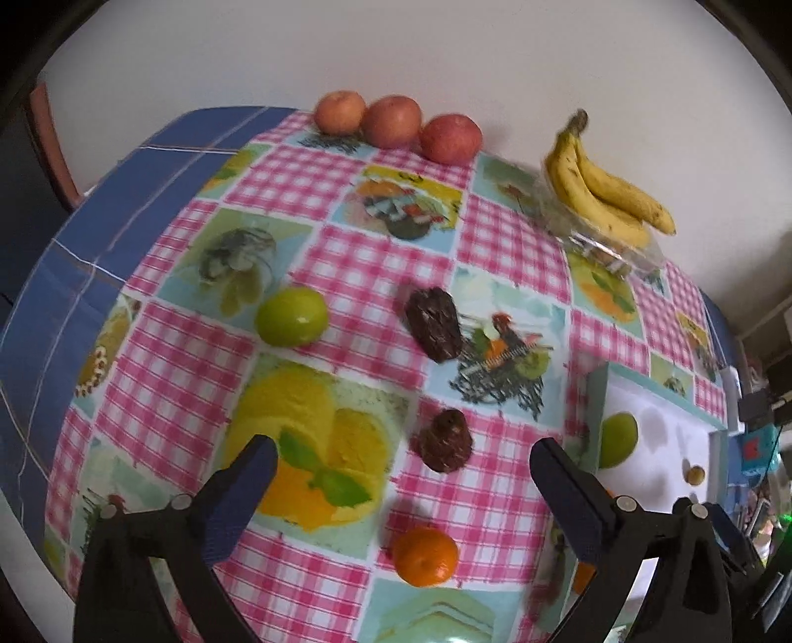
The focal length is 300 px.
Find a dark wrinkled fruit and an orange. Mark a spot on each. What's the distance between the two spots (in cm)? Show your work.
Dark wrinkled fruit: at (430, 311), depth ≈ 20.0 cm
Orange: at (424, 552), depth ≈ 13.8 cm
Offset across the image ≈ 13.6 cm
Depth offset = 20.0 - 13.8 = 6.2 cm
Straight-line distance = √(offset across the image² + depth offset²) = √(13.6² + 6.2²) = 14.9 cm
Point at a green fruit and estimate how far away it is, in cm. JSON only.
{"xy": [292, 318], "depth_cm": 17.9}
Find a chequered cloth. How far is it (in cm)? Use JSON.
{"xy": [499, 242], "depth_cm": 27.5}
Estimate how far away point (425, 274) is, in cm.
24.6
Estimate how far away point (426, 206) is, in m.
0.279
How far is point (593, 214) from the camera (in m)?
0.247
